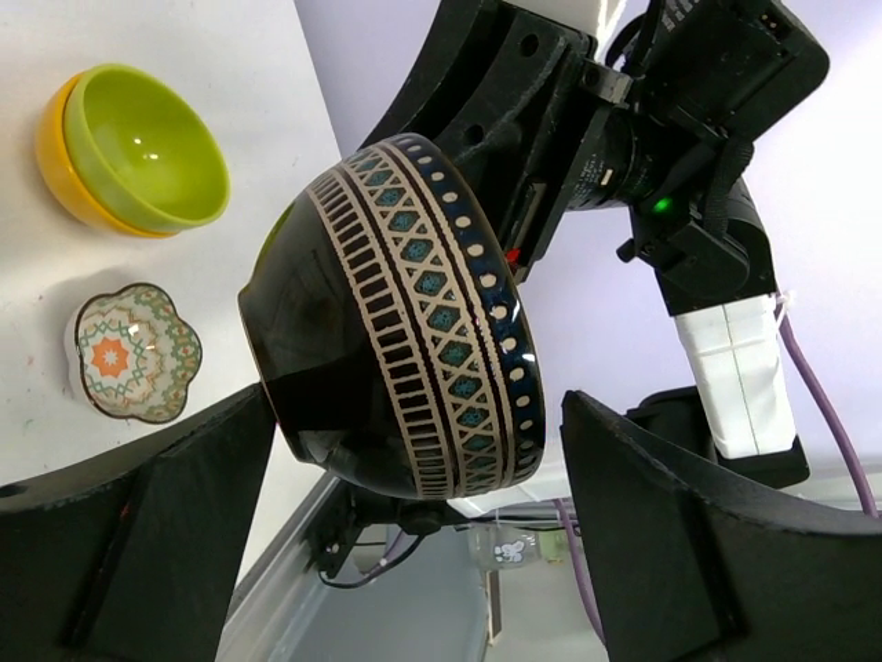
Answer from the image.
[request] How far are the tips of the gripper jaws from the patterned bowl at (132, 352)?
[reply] Around 13.0 inches to the patterned bowl at (132, 352).
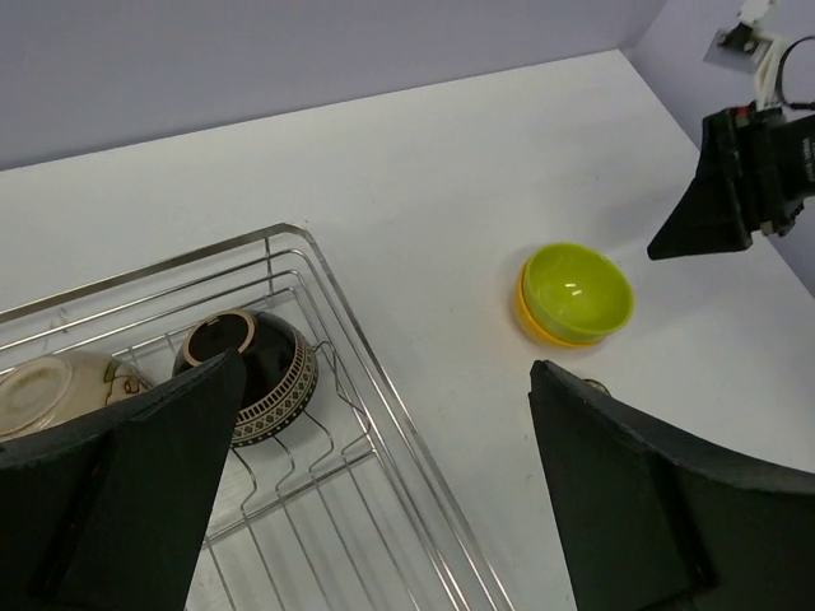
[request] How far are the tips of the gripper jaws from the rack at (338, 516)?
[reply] Around 12.8 inches to the rack at (338, 516).
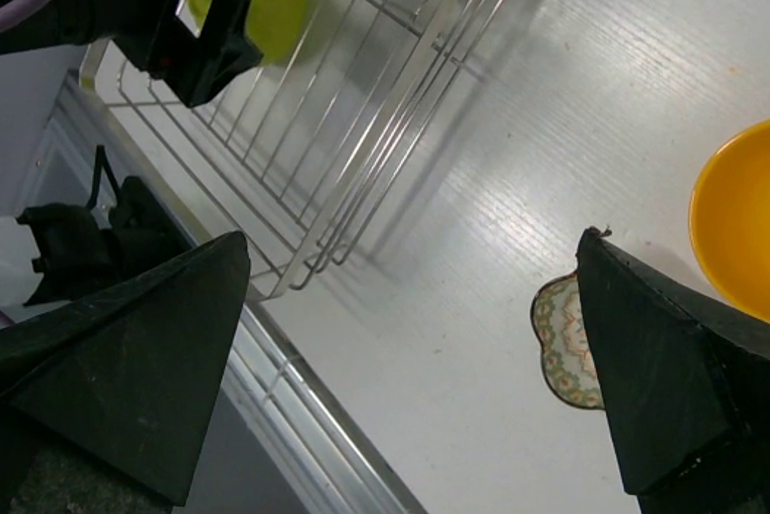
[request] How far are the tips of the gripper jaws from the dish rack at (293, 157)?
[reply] Around 16.1 inches to the dish rack at (293, 157).
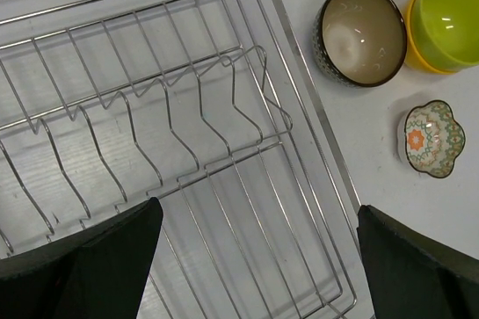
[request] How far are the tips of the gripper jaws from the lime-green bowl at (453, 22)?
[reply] Around 16.5 inches to the lime-green bowl at (453, 22).
